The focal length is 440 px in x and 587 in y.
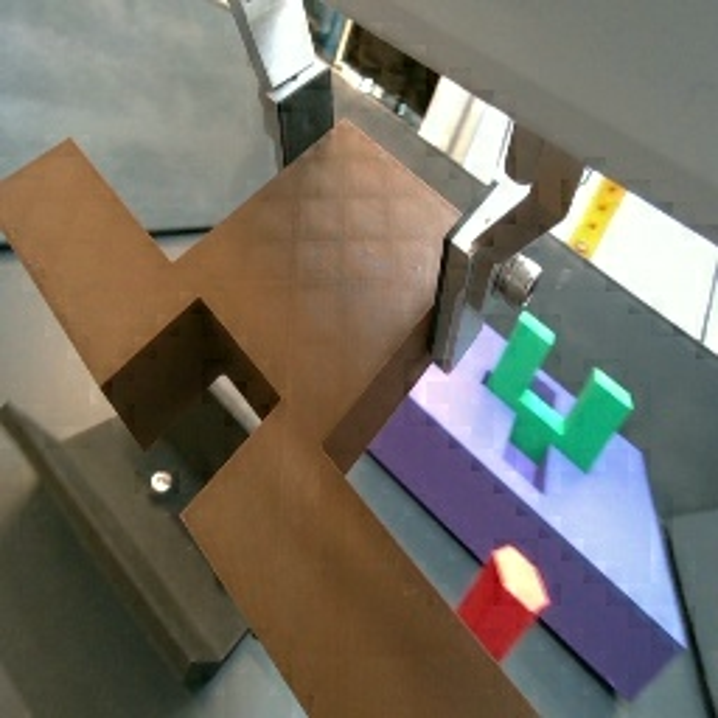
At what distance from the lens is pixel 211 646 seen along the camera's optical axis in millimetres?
191

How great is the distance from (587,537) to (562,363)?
0.939ft

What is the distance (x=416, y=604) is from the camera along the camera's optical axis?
3.51 inches

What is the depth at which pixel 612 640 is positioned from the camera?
28.5 cm

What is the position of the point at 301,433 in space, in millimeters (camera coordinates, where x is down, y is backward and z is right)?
(13, -105, -12)

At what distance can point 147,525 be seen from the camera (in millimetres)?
216

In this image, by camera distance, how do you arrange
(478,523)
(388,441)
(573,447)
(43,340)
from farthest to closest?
(573,447) → (388,441) → (478,523) → (43,340)

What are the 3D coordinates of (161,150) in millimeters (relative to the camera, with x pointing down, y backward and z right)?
(-152, -423, -185)

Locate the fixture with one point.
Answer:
[116, 520]

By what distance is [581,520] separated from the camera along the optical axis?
0.312 metres

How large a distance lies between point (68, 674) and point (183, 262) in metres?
0.136

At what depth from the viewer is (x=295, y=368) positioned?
11.2 centimetres

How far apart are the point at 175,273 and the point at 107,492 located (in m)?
0.137

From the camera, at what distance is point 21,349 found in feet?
0.850

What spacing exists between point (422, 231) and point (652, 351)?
506 millimetres

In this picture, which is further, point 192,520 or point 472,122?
point 472,122

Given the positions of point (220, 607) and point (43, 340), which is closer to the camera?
point (220, 607)

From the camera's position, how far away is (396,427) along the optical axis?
1.077ft
